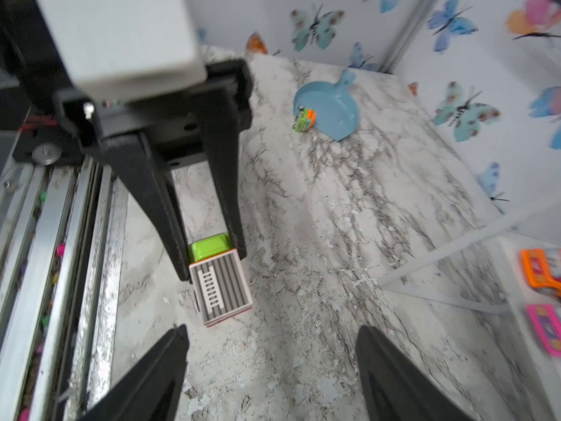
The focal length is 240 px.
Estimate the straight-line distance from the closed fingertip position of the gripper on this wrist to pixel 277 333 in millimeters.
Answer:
200

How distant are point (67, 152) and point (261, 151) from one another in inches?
10.89

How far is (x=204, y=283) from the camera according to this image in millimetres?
117

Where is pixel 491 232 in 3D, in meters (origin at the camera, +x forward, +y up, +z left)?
(0.219, -0.018, -0.184)

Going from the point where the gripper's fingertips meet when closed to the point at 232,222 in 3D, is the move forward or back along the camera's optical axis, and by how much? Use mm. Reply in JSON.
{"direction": "forward", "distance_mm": 27}

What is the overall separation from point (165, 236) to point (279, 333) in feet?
0.698

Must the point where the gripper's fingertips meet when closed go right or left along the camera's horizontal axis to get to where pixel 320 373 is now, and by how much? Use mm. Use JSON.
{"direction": "right", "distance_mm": 50}

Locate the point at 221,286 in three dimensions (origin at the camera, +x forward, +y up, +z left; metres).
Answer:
(0.117, -0.036, 0.030)

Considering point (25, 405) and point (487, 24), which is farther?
point (487, 24)

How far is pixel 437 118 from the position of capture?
63.6 centimetres

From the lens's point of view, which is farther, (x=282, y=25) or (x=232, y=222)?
(x=282, y=25)

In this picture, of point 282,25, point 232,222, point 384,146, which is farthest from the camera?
point 282,25

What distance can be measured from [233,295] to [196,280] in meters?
0.020

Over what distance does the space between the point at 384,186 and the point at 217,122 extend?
419 millimetres

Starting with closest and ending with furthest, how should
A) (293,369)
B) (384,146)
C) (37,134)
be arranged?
(293,369) → (37,134) → (384,146)

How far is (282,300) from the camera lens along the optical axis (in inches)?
11.68

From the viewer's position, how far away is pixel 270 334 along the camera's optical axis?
10.78 inches

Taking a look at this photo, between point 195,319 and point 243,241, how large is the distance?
0.179 m

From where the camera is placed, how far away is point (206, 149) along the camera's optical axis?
0.372ft

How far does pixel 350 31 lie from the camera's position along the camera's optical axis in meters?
0.656

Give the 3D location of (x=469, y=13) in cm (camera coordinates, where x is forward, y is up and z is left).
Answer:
(55.9, 41.6, -42.5)

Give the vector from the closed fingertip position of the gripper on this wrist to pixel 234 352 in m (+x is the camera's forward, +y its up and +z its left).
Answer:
(0.158, -0.094, 0.046)

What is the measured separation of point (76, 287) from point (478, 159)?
0.760 metres

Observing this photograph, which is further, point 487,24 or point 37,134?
point 487,24

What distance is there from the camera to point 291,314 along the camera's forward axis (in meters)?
0.292

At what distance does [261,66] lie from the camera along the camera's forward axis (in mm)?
547

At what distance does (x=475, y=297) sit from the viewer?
39.3 centimetres
